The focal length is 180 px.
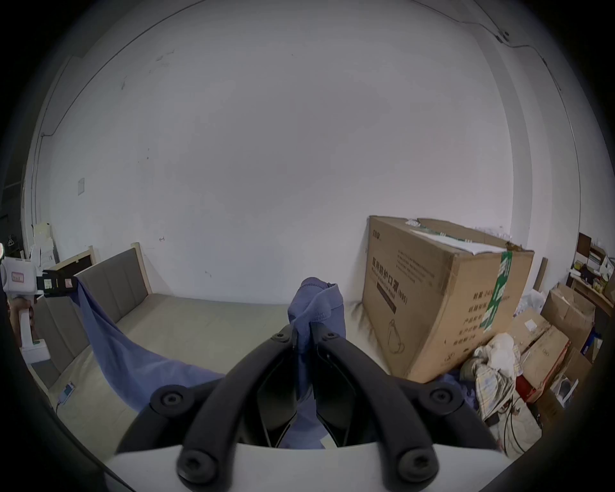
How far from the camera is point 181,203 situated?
2.868ft

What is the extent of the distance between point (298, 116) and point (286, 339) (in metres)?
0.972

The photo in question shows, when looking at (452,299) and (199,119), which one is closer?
(452,299)

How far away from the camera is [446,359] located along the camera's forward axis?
402 mm

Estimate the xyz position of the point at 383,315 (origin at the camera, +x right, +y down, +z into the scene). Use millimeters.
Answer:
(319, 289, 685)

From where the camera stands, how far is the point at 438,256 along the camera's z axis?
1.208 ft

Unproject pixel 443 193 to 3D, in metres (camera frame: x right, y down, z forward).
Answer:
(0.810, -0.313, 0.858)

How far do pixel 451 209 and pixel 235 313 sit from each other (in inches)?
55.57

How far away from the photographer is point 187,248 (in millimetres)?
946

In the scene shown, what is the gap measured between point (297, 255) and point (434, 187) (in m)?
0.880

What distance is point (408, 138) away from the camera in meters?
0.777

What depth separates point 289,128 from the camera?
2.557 feet

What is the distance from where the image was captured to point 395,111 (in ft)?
2.412

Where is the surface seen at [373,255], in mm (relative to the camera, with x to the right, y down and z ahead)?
(321, 42, 853)

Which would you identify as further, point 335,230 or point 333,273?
point 333,273

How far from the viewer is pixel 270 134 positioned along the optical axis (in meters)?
0.787

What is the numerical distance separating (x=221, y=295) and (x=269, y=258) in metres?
0.412

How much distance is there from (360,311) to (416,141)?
99.7 centimetres

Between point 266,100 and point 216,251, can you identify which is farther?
point 216,251

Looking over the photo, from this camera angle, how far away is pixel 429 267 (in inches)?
16.03

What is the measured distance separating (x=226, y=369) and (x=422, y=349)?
667 mm
